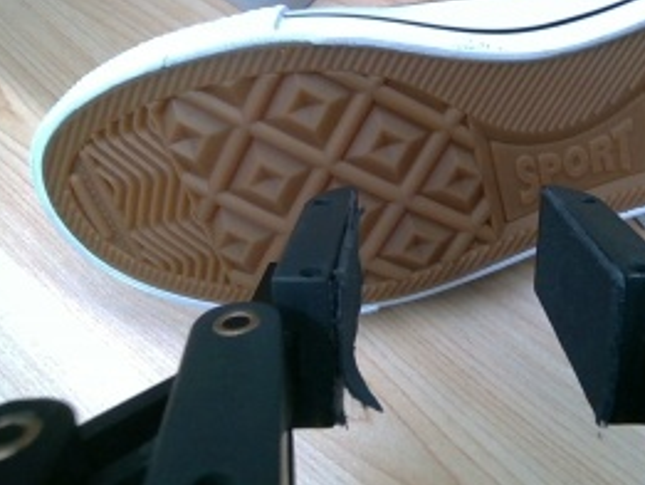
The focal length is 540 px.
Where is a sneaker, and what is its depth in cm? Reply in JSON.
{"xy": [643, 87], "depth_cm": 15.0}
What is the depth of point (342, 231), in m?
0.09
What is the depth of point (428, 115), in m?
0.14
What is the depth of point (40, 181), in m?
0.15
